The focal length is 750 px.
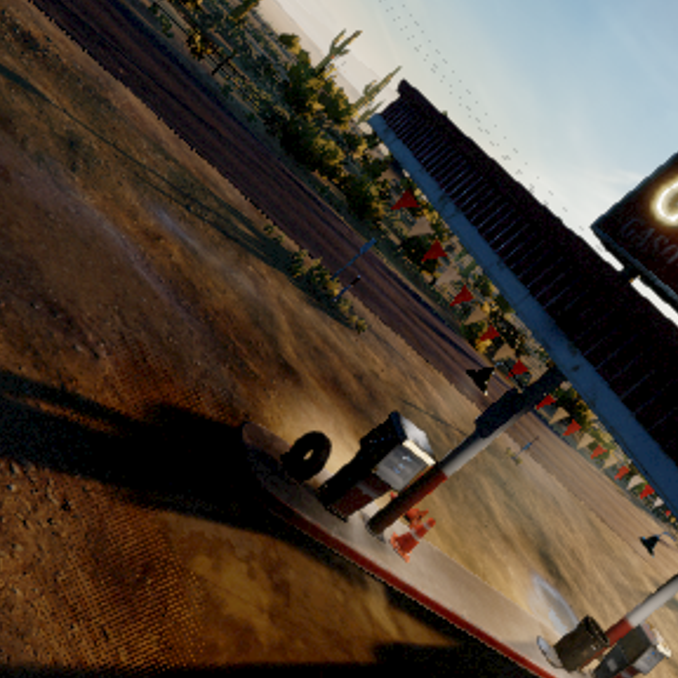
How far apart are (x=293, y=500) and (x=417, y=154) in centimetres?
464

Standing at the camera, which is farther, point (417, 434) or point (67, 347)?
point (417, 434)

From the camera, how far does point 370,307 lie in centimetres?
2201

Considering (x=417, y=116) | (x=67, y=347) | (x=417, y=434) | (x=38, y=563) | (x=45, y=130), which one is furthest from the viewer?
(x=45, y=130)

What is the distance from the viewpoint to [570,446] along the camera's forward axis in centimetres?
3804

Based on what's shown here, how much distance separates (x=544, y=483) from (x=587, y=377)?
2099cm

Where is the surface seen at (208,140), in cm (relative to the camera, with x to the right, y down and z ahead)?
(-324, -526, 2054)

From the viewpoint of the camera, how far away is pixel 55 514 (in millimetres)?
6930

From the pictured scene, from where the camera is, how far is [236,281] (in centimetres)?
1471

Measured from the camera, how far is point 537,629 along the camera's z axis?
46.5ft

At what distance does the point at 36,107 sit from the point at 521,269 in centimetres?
968

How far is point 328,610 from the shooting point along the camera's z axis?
30.1ft

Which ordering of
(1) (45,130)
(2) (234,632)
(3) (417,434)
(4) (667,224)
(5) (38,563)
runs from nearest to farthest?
(5) (38,563) → (2) (234,632) → (4) (667,224) → (3) (417,434) → (1) (45,130)

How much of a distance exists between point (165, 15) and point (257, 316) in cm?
2070

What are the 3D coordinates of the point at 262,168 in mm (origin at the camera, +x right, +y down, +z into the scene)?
(-2175, -5315, 23899)

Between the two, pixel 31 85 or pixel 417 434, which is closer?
pixel 417 434

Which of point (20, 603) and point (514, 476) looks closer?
point (20, 603)

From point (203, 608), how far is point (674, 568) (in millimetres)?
35339

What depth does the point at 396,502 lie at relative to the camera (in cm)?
1114

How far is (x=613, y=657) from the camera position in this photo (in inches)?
578

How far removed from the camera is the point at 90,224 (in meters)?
11.6

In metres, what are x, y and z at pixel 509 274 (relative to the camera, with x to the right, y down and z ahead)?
(1.50, -0.57, 6.35)

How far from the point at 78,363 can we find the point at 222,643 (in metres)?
3.38
